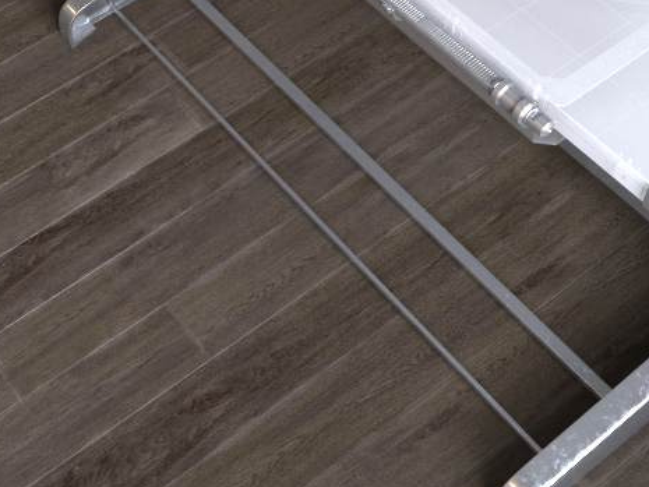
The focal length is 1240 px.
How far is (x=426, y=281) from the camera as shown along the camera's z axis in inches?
70.4

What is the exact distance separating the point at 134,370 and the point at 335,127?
1.60 feet

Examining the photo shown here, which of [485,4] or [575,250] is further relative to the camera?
[575,250]

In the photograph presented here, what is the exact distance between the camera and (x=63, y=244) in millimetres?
1822

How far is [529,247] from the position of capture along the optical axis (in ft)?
5.96

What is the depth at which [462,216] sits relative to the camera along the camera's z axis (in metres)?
1.84

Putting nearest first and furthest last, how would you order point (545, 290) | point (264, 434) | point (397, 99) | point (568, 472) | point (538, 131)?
point (538, 131) < point (568, 472) < point (264, 434) < point (545, 290) < point (397, 99)

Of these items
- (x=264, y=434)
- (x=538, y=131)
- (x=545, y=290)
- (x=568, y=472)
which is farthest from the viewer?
(x=545, y=290)

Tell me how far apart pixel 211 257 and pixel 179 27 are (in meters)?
0.46

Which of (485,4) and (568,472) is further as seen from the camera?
(568,472)

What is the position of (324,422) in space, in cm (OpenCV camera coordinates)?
(0, 23, 168)

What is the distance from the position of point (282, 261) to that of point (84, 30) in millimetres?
567

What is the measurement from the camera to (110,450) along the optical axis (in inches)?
65.1

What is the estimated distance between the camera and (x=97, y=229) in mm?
1835

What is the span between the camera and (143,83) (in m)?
1.98

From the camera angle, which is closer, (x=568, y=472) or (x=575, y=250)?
(x=568, y=472)

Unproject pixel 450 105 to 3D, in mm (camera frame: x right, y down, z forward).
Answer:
(197, -217, 1956)

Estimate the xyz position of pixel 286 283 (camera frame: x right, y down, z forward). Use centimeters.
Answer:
(-5, 6, 179)

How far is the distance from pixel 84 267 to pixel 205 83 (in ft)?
1.25

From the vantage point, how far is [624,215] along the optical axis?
6.06 feet

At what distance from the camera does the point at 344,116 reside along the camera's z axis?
1.94 m

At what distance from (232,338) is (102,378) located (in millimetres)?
187

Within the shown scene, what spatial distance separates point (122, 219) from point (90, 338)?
199 mm
